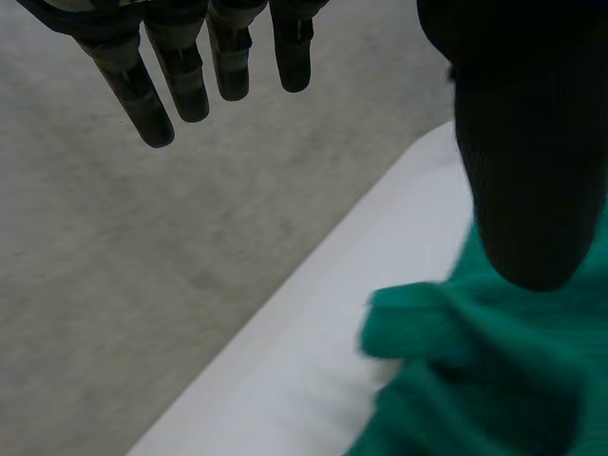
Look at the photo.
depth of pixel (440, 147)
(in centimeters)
71
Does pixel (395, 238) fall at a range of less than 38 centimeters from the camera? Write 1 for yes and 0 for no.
0
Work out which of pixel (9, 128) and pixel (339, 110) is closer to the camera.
pixel (9, 128)
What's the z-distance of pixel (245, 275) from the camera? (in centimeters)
68
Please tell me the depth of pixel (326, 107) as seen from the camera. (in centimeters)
82
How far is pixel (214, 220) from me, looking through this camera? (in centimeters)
67
